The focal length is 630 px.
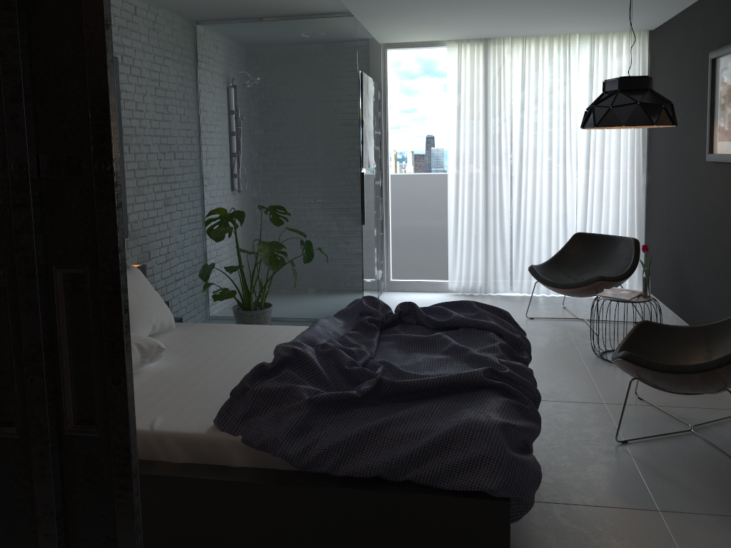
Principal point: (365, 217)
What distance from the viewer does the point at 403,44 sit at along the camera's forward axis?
6216mm

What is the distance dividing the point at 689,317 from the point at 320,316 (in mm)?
2894

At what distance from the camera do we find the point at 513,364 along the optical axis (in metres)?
2.69

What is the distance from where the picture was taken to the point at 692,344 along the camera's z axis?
342cm

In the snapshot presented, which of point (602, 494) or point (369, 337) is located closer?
point (602, 494)

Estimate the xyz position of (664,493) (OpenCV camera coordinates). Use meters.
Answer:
(1.25, 1.15, 2.64)

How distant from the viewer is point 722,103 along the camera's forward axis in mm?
4065

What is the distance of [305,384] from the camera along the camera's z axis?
8.01 feet

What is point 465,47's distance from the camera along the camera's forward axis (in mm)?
6043

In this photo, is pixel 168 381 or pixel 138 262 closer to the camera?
pixel 168 381

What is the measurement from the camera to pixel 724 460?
2902 mm

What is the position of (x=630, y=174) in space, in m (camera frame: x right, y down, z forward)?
(2.49, -0.41, 5.92)

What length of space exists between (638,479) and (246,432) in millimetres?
1728

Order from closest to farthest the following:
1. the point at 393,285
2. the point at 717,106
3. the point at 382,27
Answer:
the point at 717,106, the point at 382,27, the point at 393,285

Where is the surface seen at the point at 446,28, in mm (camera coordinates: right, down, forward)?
(698, -1627, 5430)

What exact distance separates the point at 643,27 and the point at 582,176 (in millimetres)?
1420

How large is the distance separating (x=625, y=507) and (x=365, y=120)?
360cm

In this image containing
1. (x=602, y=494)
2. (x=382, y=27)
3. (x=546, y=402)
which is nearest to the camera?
(x=602, y=494)

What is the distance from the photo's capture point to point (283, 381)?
242cm

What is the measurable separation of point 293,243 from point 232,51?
5.56 feet

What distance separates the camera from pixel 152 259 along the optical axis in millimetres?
4621

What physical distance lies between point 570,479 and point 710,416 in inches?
44.7

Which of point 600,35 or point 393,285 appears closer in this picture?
point 600,35
